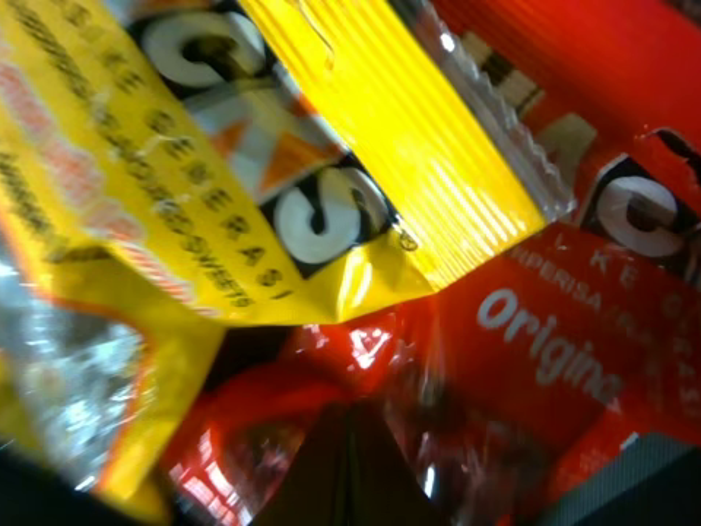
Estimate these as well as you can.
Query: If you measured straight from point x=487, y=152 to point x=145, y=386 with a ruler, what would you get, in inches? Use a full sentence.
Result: The distance separating point x=487, y=152 and point x=145, y=386 is roughly 3.1 in.
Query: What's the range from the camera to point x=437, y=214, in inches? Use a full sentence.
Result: Measured from the camera, point x=437, y=214 is 3.1 in away.
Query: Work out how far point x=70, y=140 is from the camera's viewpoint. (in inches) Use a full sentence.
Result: From where the picture was taken, point x=70, y=140 is about 3.0 in away.
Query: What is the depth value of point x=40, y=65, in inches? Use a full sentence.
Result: Looking through the camera, point x=40, y=65 is about 3.0 in away.
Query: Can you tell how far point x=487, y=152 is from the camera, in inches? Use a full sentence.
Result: From the viewpoint of this photo, point x=487, y=152 is 2.8 in away.
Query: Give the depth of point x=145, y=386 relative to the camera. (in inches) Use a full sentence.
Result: Point x=145, y=386 appears at a camera distance of 3.7 in.
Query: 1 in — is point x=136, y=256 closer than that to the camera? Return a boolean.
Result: False
